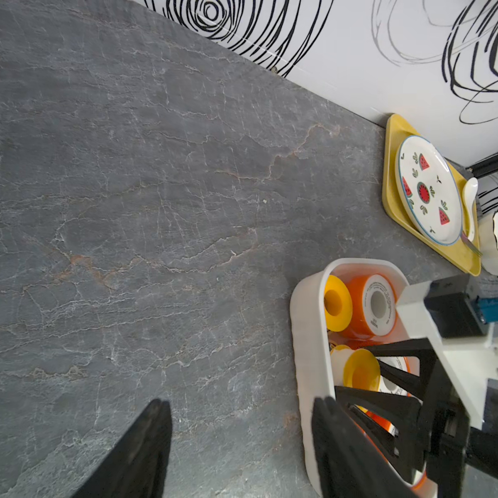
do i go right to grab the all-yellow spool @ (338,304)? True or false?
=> True
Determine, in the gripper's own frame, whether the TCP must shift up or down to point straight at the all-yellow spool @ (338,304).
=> Down
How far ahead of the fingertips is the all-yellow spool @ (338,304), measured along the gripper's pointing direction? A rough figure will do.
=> 194 millimetres
